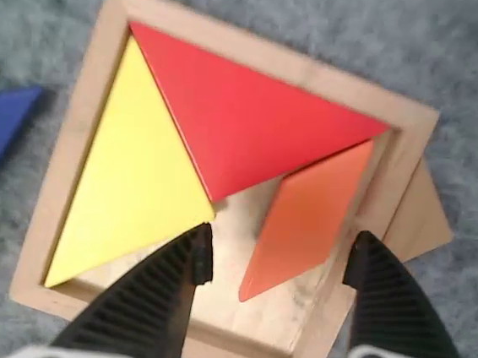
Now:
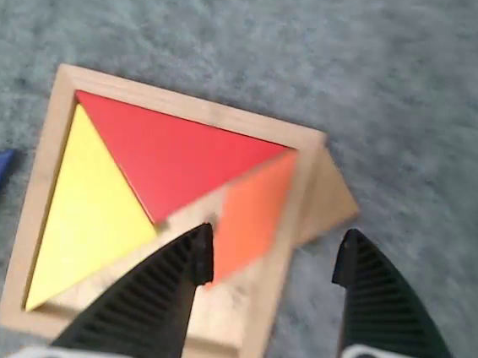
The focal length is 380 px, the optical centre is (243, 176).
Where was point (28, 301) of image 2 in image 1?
[49, 274]
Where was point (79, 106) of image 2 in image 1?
[132, 41]
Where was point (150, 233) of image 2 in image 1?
[208, 213]
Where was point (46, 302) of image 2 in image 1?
[72, 279]
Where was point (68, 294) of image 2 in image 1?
[99, 272]
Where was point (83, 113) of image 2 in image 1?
[136, 50]
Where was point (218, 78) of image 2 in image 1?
[309, 26]
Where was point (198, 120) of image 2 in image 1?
[279, 76]
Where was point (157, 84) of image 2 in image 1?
[231, 23]
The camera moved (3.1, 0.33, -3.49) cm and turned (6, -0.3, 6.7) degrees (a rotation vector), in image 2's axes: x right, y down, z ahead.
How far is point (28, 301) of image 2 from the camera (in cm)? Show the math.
In image 1: (49, 274)
Lens distortion: small
Corrected for the turn = (49, 274) rotated by (-6, 0.3, -6.7) degrees = (60, 340)
Disparity in y = 340 - 301 = 39 px
Pixels from centre = 340 - 176 = 164 px
Depth = (focal length * move down - pixels from centre * move ahead) / disparity = (380 * 0.33 - 164 * (-3.49)) / 39 = (125.4 - (-572.36)) / 39 = 697.76 / 39 = 17.9 cm
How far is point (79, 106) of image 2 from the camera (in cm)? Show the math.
In image 1: (132, 41)
Lens distortion: small
Corrected for the turn = (132, 41) rotated by (-6, 0.3, -6.7) degrees = (125, 98)
Disparity in x = 125 - 79 = 46 px
Pixels from centre = 125 - 243 = -118 px
Depth = (focal length * move right - pixels from centre * move ahead) / disparity = (380 * 3.1 - (-118) * (-3.49)) / 46 = (1178 - 411.82) / 46 = 766.18 / 46 = 16.7 cm
